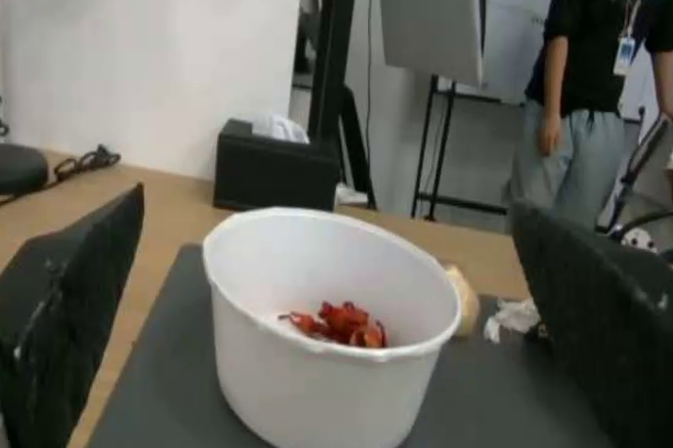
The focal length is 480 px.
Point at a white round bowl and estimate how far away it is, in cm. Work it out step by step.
Pixel: (329, 402)
Edges: (210, 284), (427, 382)
Apparent size = √((427 − 210)² + (382 − 284)²) = 238 px
Physical size ≈ 17.7 cm
Depth = focal length × physical size / apparent size = 480 × 17.7 / 238 = 35.7 cm
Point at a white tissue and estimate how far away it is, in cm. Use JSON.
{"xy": [519, 317], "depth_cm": 58.7}
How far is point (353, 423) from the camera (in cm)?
35.1
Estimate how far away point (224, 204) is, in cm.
78.2
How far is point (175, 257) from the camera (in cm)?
62.6
